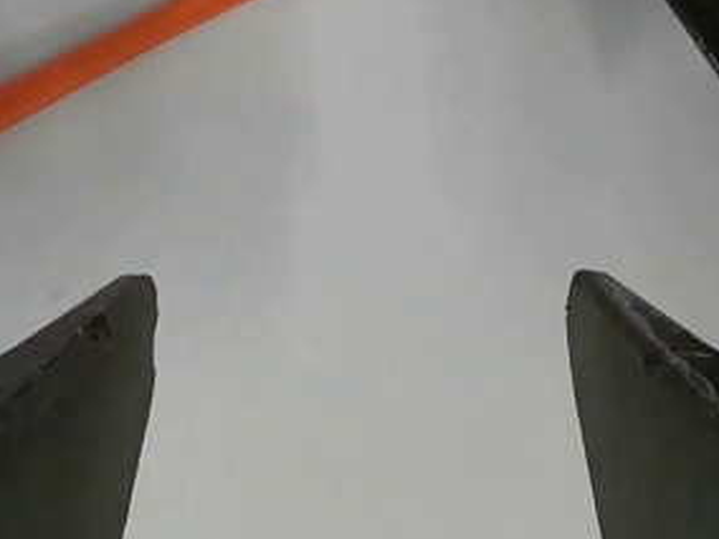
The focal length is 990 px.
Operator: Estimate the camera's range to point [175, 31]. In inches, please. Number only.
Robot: 7.6
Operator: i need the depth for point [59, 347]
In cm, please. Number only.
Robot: 11.1
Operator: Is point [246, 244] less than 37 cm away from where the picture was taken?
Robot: yep
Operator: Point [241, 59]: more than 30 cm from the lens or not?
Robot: nope
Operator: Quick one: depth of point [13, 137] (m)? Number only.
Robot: 0.186
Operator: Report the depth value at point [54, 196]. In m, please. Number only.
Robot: 0.192
